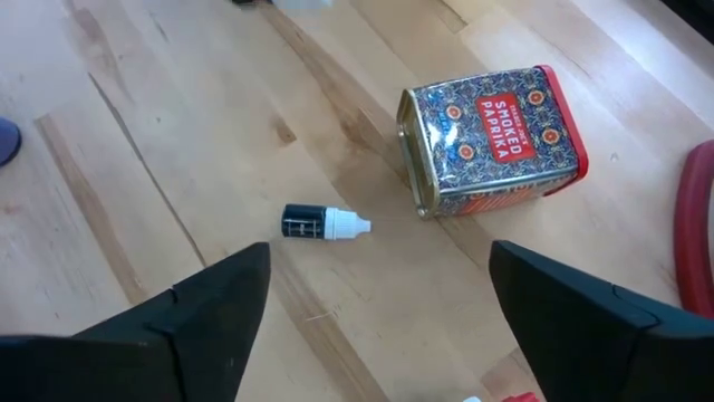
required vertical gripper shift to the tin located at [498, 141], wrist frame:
2.0 centimetres up.
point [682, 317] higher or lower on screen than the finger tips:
Lower.
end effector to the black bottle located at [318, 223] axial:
8.4 centimetres.
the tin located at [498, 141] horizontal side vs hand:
Right.
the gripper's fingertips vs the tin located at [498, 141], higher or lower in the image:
Lower.
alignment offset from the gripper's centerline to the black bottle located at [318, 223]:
3.0 centimetres left, 2.5 centimetres down.
